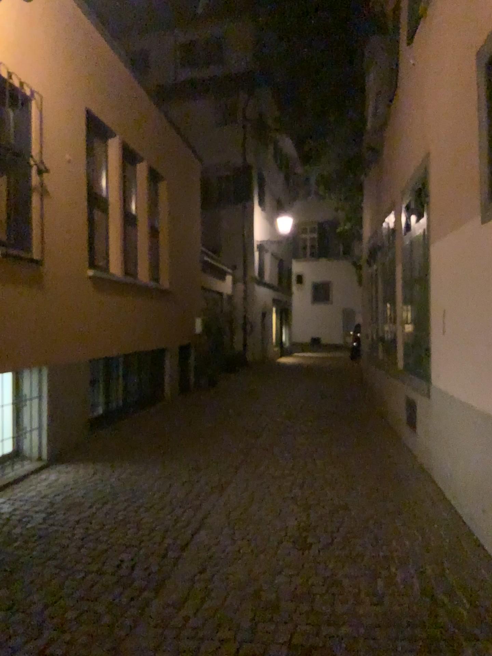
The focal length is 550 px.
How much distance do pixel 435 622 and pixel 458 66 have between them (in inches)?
141

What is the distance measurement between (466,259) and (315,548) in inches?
92.4

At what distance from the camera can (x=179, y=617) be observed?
2.84 m

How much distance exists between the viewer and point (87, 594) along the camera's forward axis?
121 inches

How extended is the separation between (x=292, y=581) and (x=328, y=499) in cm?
139

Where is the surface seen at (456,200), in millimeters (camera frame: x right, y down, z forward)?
(1604, -919, 4188)

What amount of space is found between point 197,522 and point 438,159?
3.37 metres

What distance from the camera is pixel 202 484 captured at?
498 cm

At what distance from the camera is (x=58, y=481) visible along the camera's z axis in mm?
4902

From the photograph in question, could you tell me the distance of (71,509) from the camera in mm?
4277

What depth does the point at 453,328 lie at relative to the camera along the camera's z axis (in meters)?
4.39

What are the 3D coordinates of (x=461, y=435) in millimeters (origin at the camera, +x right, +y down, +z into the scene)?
(1649, 875, 4203)

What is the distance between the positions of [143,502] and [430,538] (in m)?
2.23

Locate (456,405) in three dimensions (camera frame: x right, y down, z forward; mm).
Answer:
(1654, 659, 4320)

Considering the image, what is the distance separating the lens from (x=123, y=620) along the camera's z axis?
2.83 meters

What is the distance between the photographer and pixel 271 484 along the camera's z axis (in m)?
4.94

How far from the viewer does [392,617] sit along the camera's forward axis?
2.77m
